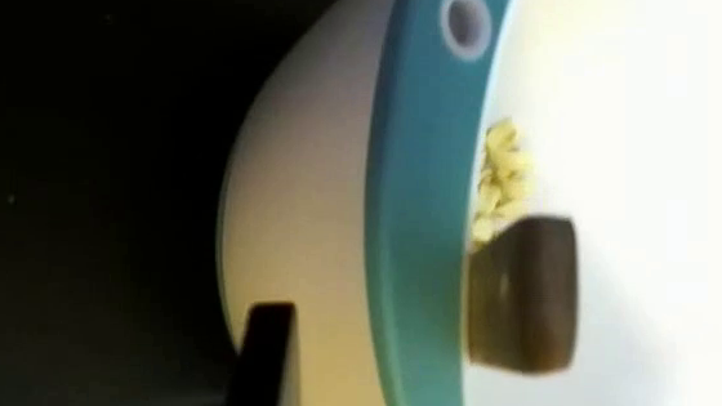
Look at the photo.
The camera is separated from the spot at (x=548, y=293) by 5.9 inches.
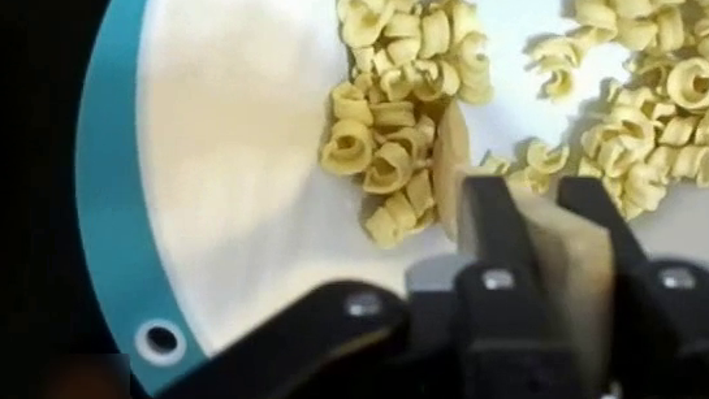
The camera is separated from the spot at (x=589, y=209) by 6.0 inches.
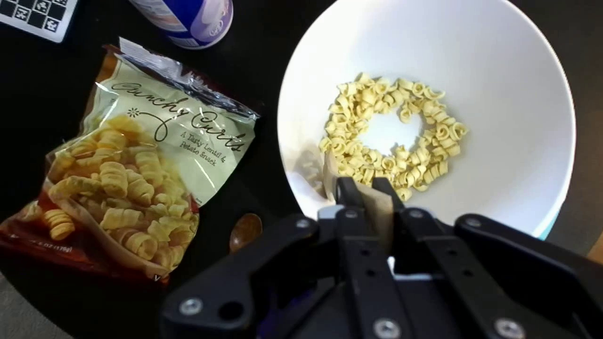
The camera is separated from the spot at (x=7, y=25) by 19.5 inches.
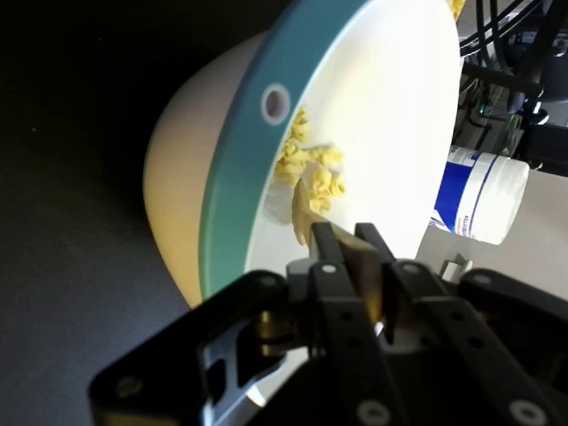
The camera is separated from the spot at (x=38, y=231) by 10.2 inches.
